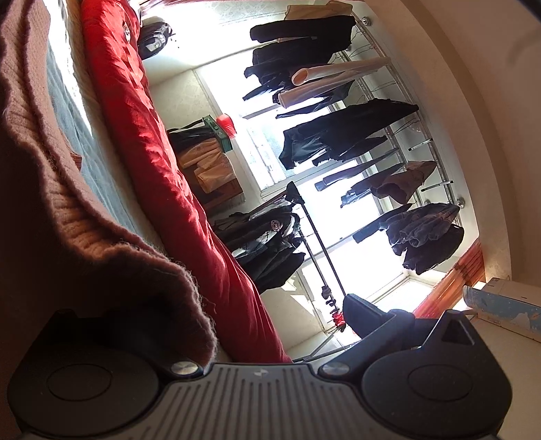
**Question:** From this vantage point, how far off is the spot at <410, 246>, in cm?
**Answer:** about 181.6 centimeters

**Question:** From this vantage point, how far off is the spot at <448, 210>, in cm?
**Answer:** about 177.8 centimeters

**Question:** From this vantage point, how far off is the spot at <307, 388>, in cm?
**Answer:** about 4.9 centimeters

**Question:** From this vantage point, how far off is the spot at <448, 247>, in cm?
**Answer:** about 169.8 centimeters

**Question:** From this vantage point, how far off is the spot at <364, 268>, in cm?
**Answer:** about 276.6 centimeters

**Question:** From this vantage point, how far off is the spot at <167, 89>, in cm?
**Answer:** about 232.6 centimeters

